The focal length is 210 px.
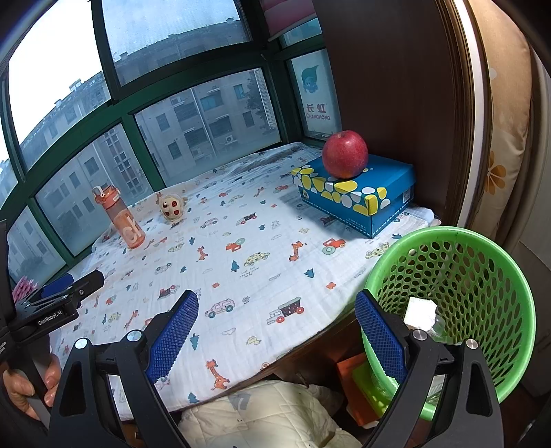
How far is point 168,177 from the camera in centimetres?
77.7

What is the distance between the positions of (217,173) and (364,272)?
710 millimetres

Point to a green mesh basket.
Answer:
(496, 275)

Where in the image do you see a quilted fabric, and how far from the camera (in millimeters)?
(258,414), 248 millimeters

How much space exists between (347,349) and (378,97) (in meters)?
0.567

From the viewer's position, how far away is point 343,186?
1.133 feet

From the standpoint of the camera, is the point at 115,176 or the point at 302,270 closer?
the point at 302,270

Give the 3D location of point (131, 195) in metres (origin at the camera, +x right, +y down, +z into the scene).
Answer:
(-0.598, -0.162, 0.729)

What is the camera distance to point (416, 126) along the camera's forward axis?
0.282 metres

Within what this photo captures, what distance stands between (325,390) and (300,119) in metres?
1.023

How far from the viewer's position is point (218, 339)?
27.8cm

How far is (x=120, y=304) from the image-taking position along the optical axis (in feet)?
1.291

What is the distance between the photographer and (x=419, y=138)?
29.2cm

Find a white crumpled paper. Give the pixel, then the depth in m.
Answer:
[419, 312], 0.295 m

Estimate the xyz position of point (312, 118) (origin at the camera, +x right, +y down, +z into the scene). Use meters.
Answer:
(0.212, -0.656, 1.061)

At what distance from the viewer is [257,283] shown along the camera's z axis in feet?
1.153

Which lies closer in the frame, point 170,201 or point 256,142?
point 170,201

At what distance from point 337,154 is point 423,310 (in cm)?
31.6

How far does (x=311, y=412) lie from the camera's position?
0.945 ft

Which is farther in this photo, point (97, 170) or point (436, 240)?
point (97, 170)
